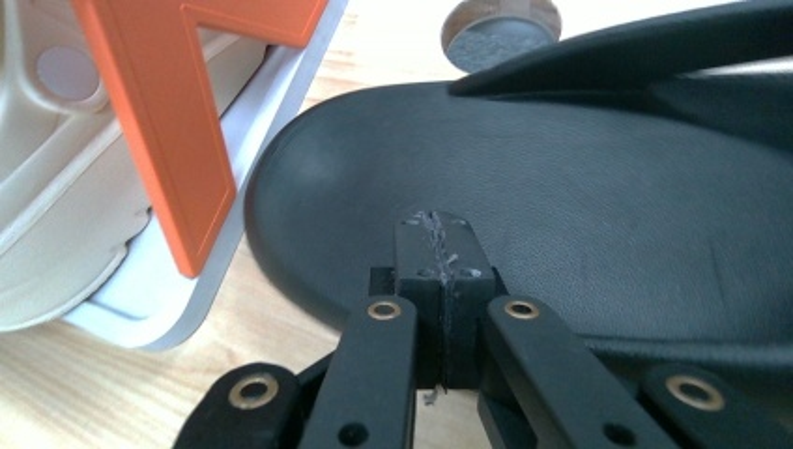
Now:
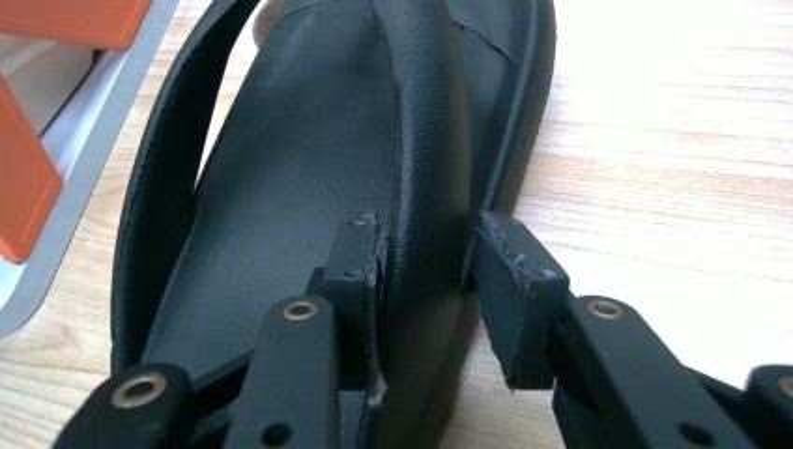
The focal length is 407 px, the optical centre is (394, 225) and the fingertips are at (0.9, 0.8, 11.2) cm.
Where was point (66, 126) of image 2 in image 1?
[240, 120]
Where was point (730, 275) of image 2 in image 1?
out of view
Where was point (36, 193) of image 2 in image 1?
[215, 202]
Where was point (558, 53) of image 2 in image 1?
out of view
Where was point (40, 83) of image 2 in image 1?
[219, 76]
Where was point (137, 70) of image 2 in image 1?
[309, 68]
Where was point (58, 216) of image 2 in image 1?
[228, 227]
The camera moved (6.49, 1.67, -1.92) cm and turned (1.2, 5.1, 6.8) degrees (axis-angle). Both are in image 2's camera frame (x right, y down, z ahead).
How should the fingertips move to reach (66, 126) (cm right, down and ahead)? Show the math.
In image 1: (240, 120)
Lens distortion: small
Without the rotation = (240, 120) rotated by (-1.2, -5.1, -6.8) degrees = (187, 147)
Disparity in x = 187 − 66 = 121 px
Pixels from centre = 187 − 394 = -207 px
Depth = (focal length × move right − pixels from centre × move ahead) ÷ disparity = (407 × 6.49 − (-207) × (-1.92)) ÷ 121 = (2641.43 − 397.44) ÷ 121 = 2243.99 ÷ 121 = 18.5 cm
Right of the camera ≈ -15.1 cm
Down from the camera ≈ -4.6 cm
Offset = (right, down, depth) − fingertips = (-15.1, -4.6, 18.5) − (0.9, 0.8, 11.2) = (-16.0, -5.4, 7.3) cm
If I closed now, would that point be between the fingertips? no
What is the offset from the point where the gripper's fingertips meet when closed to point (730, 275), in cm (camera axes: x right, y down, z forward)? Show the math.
In image 1: out of view, so can't triangulate
Depth ≈ 11.9 cm
Right of the camera = (x − centre x) × depth ÷ focal length = (730 − 394) × 11.9 ÷ 407 = 9.8 cm
Down from the camera = (y − centre y) × depth ÷ focal length = (275 − 225) × 11.9 ÷ 407 = 1.5 cm
Offset = (right, down, depth) − fingertips = (9.8, 1.5, 11.9) − (0.9, 0.8, 11.2) = (8.9, 0.7, 0.7) cm
If I closed now, would that point be between the fingertips? no
